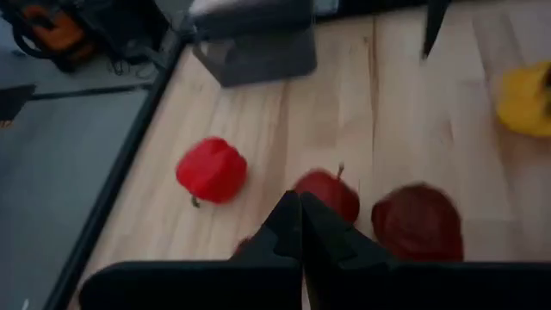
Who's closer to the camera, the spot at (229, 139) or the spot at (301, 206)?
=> The nearer one is the spot at (301, 206).
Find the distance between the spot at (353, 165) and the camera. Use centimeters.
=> Its depth is about 35.1 cm.
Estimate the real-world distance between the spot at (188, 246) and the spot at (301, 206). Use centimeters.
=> I'd say 31.7 cm.
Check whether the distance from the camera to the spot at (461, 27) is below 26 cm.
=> No.
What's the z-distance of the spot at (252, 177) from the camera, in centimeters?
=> I'd estimate 38.7 cm.
